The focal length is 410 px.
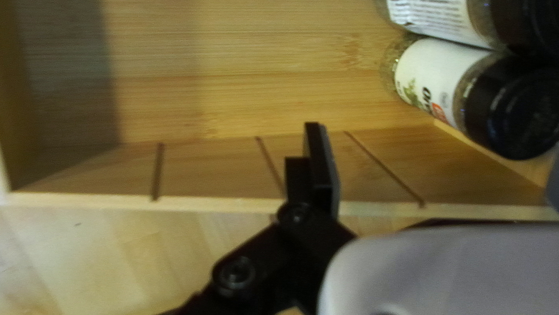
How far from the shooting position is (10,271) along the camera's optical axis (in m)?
0.280

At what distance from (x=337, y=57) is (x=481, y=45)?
9.7 cm

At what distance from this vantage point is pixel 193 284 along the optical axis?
0.317 meters

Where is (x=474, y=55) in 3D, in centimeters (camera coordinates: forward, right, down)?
(19.3, 9.2, -4.8)

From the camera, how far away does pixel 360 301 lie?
0.080m

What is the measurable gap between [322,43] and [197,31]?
7.6cm

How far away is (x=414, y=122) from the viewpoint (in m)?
0.288

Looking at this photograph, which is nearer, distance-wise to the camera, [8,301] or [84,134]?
[84,134]

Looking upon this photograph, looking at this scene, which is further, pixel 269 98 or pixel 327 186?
pixel 269 98

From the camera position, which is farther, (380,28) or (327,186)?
(380,28)

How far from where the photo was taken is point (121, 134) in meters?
0.249

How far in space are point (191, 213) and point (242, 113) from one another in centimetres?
8.4

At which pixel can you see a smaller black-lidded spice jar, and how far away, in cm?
(439, 79), 20.7 cm

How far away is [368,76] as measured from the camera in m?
0.267

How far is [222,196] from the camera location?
0.195m

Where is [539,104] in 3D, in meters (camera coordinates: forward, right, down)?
(0.174, 0.109, -0.022)

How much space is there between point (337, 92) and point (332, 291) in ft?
0.646

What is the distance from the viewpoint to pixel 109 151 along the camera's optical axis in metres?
0.240
